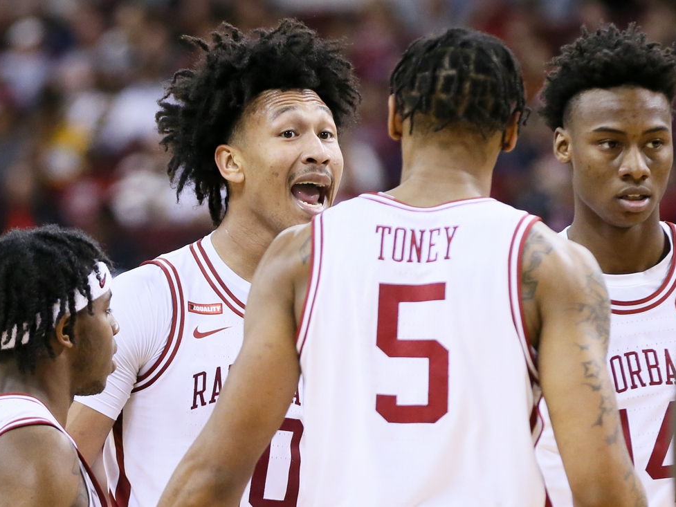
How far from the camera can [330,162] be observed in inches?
330

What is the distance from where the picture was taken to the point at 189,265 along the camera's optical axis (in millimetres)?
7946

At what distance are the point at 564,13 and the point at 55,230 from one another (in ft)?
49.2

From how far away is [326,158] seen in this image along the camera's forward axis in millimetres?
8320

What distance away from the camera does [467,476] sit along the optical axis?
15.9ft

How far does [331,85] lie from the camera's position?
8977 millimetres

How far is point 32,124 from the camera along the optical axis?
23362 mm

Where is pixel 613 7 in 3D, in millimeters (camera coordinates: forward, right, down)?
(20857, 2826, -2521)

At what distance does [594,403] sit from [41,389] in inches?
88.4

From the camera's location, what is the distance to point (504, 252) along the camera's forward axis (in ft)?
16.3

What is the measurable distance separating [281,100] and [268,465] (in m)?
1.81

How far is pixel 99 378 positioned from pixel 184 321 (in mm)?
876

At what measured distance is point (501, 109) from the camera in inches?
209

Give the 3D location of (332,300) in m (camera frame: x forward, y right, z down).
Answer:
(5.07, -0.01, 0.12)

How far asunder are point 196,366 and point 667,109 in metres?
2.23

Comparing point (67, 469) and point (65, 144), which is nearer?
point (67, 469)

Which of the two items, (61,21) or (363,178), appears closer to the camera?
(363,178)

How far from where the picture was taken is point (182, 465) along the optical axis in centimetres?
521

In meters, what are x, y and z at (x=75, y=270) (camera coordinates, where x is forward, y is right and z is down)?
(6.73, -0.87, 0.06)

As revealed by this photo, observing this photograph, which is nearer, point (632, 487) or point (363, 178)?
point (632, 487)

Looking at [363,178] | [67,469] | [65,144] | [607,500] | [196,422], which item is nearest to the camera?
[607,500]

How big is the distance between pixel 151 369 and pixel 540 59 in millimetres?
13000

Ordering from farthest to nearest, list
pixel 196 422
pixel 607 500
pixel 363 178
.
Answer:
pixel 363 178
pixel 196 422
pixel 607 500
